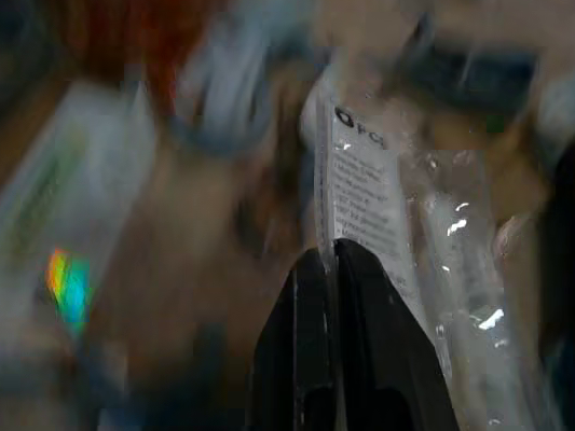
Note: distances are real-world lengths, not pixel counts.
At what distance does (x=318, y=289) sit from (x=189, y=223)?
0.487 feet

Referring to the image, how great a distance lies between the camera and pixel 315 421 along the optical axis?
65mm

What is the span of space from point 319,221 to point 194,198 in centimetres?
12.3

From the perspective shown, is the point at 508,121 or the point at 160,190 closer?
the point at 160,190

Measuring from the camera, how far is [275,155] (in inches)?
9.69

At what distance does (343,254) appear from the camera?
9.4 cm

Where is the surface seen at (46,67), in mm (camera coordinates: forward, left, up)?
(230, 127, 78)

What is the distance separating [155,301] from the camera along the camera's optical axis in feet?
0.666

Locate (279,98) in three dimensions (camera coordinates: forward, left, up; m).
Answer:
(0.258, 0.004, 0.069)

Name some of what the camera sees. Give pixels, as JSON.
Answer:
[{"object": "clear plastic wrapper", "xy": [383, 213]}]

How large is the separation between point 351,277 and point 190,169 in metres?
0.164

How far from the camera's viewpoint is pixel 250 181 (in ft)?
0.781

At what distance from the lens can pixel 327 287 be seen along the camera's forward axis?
87mm

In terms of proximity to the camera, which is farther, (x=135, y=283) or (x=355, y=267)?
(x=135, y=283)

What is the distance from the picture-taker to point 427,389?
2.60 inches

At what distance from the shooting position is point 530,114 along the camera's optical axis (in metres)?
0.300

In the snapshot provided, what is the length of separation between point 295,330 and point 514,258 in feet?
0.627

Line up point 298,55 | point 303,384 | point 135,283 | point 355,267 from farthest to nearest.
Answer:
point 298,55, point 135,283, point 355,267, point 303,384
